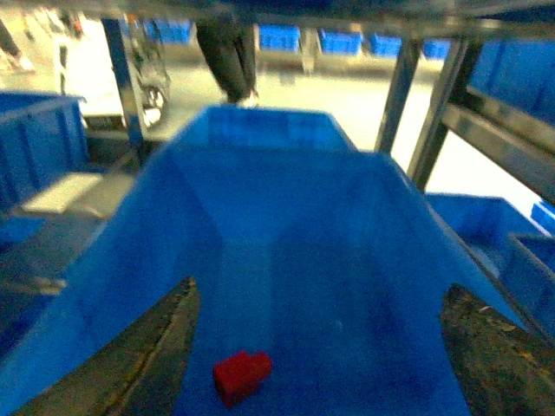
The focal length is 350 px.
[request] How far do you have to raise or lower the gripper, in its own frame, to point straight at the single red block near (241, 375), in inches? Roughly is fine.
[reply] Down by 9 inches.
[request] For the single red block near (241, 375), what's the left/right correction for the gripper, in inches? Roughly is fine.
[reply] Left by 2 inches.
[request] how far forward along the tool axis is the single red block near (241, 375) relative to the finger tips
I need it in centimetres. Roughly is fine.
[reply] 14 centimetres.
